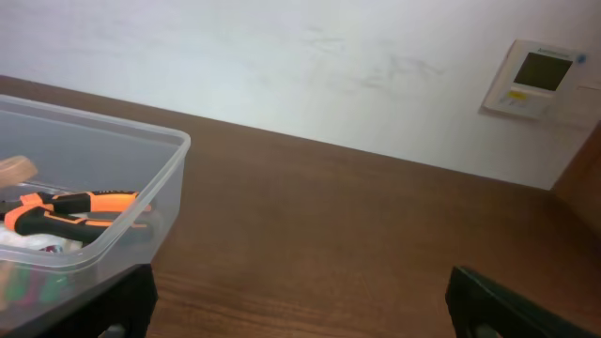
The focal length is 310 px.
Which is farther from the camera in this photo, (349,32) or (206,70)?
(206,70)

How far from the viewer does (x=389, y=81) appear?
1.873 ft

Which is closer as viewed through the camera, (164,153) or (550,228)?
(164,153)

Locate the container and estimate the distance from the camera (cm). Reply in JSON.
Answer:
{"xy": [141, 203], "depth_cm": 21.6}

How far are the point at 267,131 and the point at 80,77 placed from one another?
0.384 m

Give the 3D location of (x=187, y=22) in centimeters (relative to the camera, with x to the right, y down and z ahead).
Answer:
(-19.9, -26.3, 54.4)

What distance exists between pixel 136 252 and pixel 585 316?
488mm

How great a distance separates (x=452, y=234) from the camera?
43.9 centimetres

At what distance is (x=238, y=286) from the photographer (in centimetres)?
29.0

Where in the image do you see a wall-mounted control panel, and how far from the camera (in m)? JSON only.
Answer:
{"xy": [535, 77], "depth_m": 0.533}

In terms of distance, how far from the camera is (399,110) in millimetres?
595

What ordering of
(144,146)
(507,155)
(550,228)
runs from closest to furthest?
(144,146) → (550,228) → (507,155)

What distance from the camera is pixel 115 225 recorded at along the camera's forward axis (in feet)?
0.632

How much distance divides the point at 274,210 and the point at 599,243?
0.549m

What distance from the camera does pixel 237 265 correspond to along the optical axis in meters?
0.312

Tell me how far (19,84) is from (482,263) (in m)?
0.849

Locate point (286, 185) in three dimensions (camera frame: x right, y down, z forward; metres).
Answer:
(-0.016, 0.026, 0.462)

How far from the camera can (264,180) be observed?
462mm

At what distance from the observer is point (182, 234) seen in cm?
33.3
